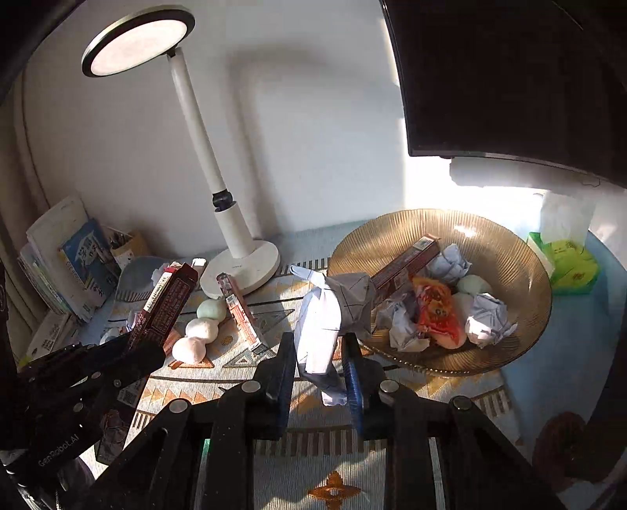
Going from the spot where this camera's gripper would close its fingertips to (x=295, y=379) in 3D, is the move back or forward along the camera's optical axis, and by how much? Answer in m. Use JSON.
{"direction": "forward", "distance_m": 0.121}

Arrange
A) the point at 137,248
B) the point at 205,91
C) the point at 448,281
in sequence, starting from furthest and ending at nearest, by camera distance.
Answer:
the point at 137,248
the point at 205,91
the point at 448,281

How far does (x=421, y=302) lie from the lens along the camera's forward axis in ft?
0.736

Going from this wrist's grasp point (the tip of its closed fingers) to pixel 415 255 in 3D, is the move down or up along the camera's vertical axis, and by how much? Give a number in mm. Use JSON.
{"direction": "up", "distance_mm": 63}

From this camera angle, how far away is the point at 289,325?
0.314 metres

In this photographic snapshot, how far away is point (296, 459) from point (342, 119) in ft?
1.571

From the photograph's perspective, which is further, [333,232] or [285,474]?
[333,232]

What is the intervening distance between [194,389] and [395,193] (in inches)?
18.55

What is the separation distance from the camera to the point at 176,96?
30.1 centimetres

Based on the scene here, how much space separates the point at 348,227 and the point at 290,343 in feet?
1.268

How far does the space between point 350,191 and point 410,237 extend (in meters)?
0.157

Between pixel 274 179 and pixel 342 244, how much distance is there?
8.55 inches

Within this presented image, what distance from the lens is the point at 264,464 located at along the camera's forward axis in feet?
0.586

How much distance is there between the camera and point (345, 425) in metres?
0.200

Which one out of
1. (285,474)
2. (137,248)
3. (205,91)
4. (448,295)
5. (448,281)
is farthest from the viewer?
(137,248)

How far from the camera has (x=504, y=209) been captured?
1.392 ft

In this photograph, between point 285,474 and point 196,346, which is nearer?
point 285,474

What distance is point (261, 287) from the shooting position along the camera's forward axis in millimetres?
386

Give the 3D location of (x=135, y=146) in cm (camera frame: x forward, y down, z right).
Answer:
(35.3, -28.6, -38.9)

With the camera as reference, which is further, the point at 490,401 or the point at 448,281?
the point at 448,281

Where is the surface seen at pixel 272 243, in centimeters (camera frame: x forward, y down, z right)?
(45.7, -6.7, -8.4)

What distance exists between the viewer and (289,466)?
17.5 centimetres

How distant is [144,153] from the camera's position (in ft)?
1.208

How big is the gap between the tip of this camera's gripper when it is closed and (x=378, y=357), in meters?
0.148

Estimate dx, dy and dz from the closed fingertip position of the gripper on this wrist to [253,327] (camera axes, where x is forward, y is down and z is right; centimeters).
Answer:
(16.4, 2.5, -8.0)

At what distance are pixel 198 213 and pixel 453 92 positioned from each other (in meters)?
0.523

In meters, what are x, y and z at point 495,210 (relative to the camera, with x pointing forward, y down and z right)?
(0.430, -0.157, 0.416)
